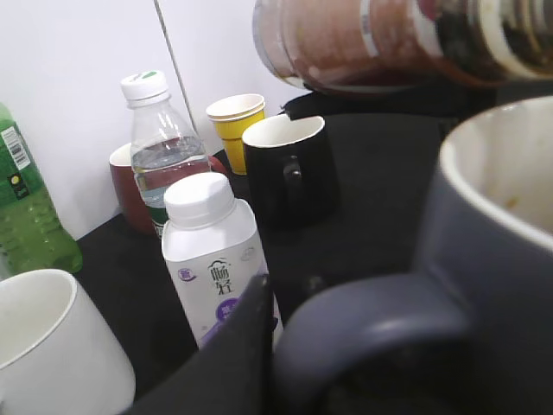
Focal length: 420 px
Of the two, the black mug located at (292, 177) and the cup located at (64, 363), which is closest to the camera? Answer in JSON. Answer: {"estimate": "cup"}
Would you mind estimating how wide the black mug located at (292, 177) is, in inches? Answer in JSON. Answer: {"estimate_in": 3}
